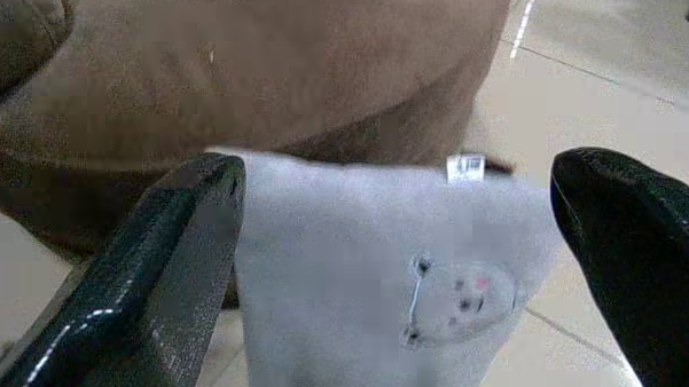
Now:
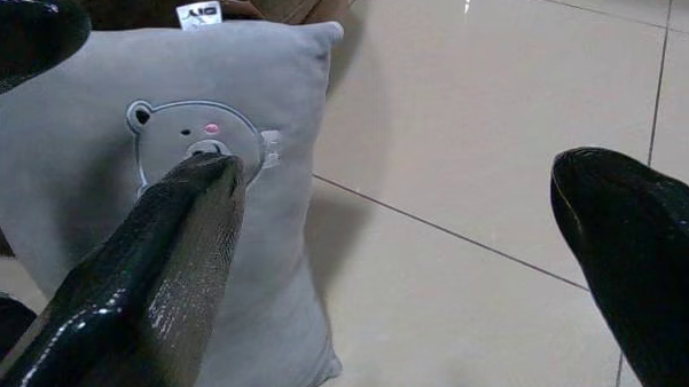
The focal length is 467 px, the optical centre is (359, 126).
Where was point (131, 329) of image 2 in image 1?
on the gripper
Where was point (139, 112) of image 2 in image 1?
[420, 262]
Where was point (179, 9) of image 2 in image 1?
[448, 160]
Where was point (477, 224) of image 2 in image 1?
[599, 331]
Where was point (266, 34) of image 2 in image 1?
[529, 197]
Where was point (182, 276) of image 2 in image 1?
on the gripper
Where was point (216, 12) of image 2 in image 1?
[479, 166]
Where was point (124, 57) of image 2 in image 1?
[410, 209]
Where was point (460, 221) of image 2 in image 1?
[582, 325]
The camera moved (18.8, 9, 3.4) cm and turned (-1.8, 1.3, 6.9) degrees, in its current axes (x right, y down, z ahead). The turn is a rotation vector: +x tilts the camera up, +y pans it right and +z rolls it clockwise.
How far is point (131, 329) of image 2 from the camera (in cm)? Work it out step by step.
Same point in image 1: it moves with the camera, so can't triangulate
Depth ≈ 5.7 cm
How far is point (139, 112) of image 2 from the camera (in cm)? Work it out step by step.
Same point in image 1: (420, 262)
Lens distortion: small
Corrected for the turn = (420, 262) rotated by (1.8, -1.3, -6.9) degrees = (424, 238)
Parallax in x = 424 - 139 = 285 px
Pixels from centre = 424 - 359 = 65 px
Depth = (focal length × move right - pixels from centre × move ahead) / parallax = (467 × 18.8 - 65 × 3.4) / 285 = (8779.6 - 221) / 285 = 8558.6 / 285 = 30.0 cm
